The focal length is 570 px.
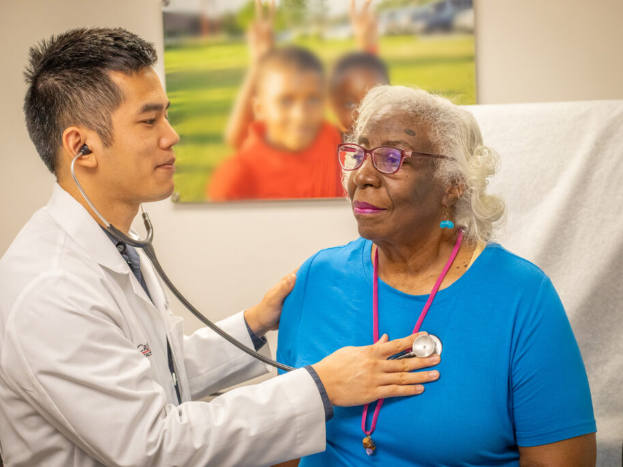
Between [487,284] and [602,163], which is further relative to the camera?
[602,163]

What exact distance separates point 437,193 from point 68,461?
0.89m

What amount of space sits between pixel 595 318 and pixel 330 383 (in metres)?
0.98

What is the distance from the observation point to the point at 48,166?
1227 millimetres

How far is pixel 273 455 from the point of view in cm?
106

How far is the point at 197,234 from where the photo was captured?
7.40 feet

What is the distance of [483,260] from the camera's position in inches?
44.5

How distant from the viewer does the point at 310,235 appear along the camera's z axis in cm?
218

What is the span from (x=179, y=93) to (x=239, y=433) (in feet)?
4.97

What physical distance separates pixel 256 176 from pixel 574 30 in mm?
1248

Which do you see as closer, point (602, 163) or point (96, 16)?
point (602, 163)

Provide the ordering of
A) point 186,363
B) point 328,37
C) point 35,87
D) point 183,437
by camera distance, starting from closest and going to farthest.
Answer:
point 183,437
point 35,87
point 186,363
point 328,37

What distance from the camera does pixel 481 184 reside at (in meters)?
1.21

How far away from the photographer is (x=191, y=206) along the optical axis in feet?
7.38

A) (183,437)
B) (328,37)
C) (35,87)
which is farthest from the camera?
(328,37)

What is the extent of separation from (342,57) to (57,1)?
115 centimetres

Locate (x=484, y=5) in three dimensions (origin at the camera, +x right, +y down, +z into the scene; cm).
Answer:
(61, -81, 201)

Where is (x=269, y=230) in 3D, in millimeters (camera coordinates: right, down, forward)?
(-163, -11, 2211)

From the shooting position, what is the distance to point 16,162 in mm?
2281

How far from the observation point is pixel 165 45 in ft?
7.13

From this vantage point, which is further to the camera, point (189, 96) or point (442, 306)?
point (189, 96)

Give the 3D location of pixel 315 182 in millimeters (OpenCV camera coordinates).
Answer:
(16, -193, 2137)

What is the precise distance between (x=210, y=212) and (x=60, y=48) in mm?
1125
